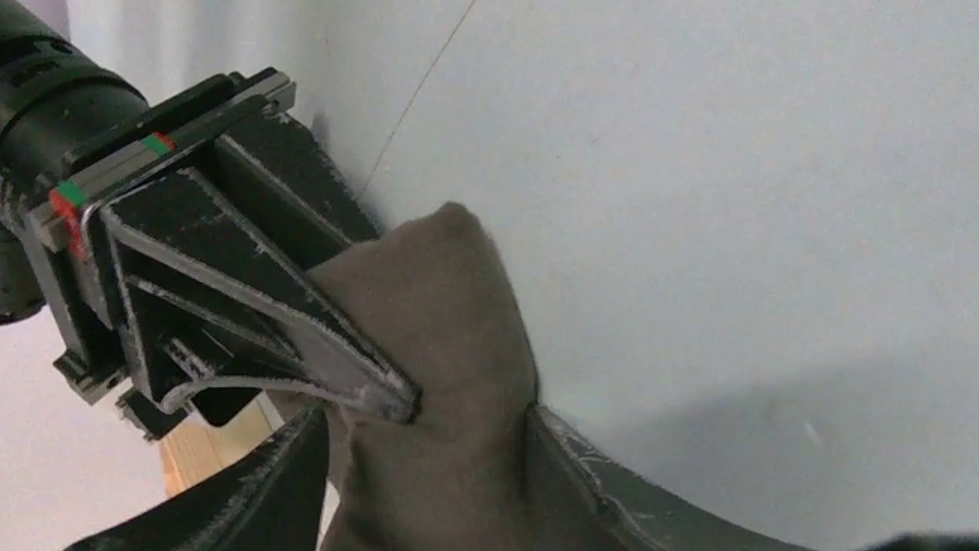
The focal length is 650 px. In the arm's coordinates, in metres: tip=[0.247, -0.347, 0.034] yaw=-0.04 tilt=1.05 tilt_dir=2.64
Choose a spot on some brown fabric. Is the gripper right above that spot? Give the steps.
Brown fabric: pixel (425, 542)
Going straight down, the gripper lands at: (425, 420)
Offset right in the image ≈ 0.011 m
Offset up in the image ≈ -0.026 m
Image right, in the arm's axes = (cos(yaw), sin(yaw)) = (cos(-0.04), sin(-0.04)) = (0.999, -0.040)
Image up, in the arm's axes = (-sin(yaw), cos(yaw)) = (0.040, 0.999)
Move = offset right × image right + offset up × image up = 0.011 × (0.999, -0.040) + (-0.026) × (0.040, 0.999) = (0.010, -0.026) m
Goal = tip + move = (0.247, -0.347) + (0.010, -0.026) = (0.257, -0.373) m
Distance to move = √(0.010² + (-0.026)²) = 0.028 m
Lined up (within 0.02 m)? 0.028 ≥ 0.02, so no
